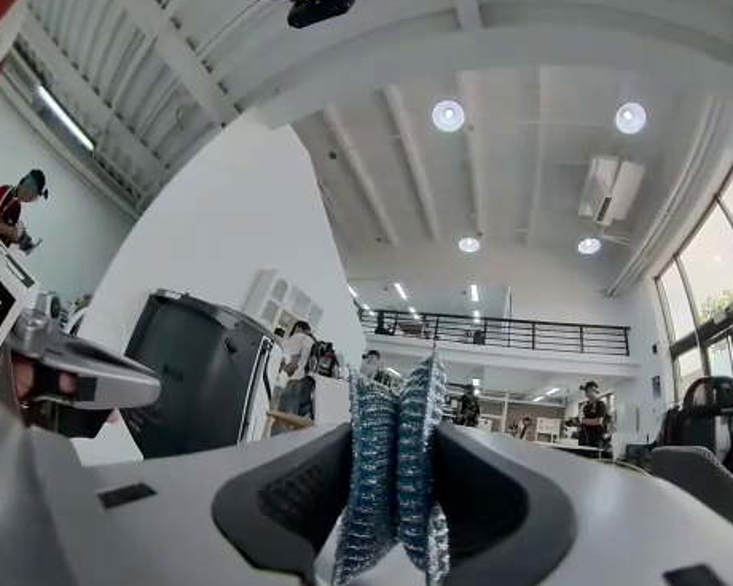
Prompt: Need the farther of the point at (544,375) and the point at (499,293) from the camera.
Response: point at (499,293)

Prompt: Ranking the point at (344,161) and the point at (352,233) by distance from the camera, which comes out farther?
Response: point at (352,233)

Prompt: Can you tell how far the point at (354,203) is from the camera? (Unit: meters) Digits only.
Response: 6.57

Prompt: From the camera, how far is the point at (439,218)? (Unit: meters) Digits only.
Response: 6.28

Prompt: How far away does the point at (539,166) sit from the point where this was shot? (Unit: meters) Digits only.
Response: 3.76

